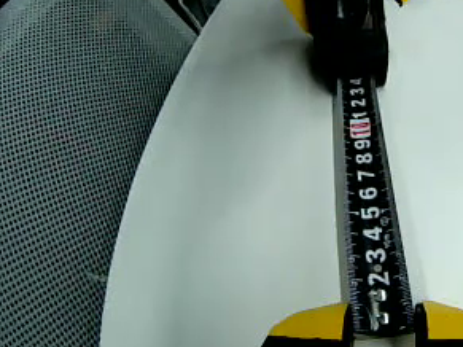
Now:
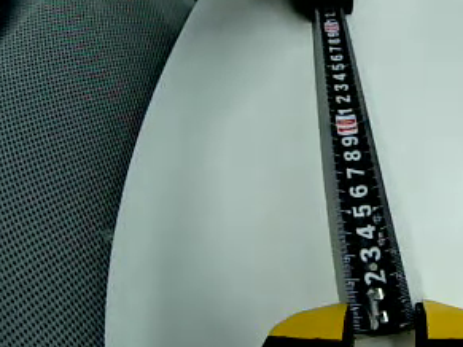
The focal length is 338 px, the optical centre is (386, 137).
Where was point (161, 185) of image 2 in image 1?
[147, 311]
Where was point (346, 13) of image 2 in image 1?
[377, 84]
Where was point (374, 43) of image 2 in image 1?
[415, 140]
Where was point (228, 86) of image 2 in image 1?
[224, 183]
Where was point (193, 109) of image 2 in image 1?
[181, 208]
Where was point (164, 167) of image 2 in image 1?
[149, 288]
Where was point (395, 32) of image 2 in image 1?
[442, 123]
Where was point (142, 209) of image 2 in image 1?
[128, 334]
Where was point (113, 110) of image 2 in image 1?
[97, 178]
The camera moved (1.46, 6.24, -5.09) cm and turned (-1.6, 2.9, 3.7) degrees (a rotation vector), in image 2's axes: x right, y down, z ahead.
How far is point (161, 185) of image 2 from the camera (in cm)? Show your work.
Same point in image 1: (147, 311)
Lens distortion: too large to triangulate
Depth by eye ≈ 16.8 cm
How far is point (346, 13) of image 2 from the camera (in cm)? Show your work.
Same point in image 1: (377, 84)
Lens distortion: too large to triangulate
Depth by eye ≈ 26.2 cm
